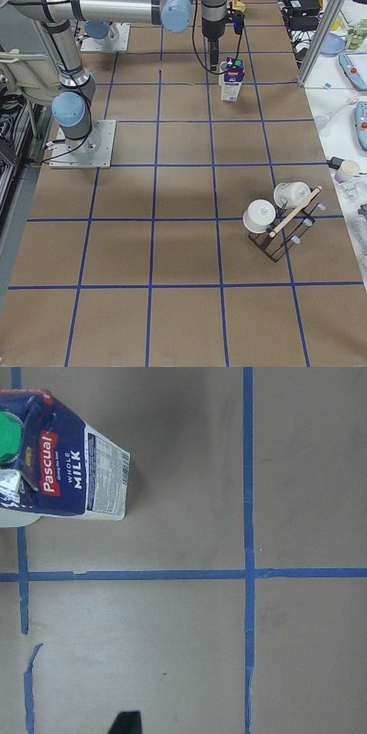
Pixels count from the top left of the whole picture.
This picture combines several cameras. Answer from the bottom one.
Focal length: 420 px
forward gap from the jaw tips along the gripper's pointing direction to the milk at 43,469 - 133mm
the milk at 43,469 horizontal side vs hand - left
